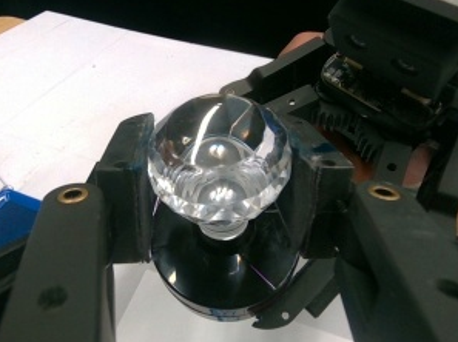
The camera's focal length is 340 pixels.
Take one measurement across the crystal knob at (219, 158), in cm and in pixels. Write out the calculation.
Physical span ≈ 3.7 cm
Endpoints: (171, 207), (268, 110)
Span in pixels = √((268 - 171)² + (207 - 110)²) = 137 px
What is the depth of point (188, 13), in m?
0.794
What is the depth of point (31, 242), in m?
0.063
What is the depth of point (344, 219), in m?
0.082
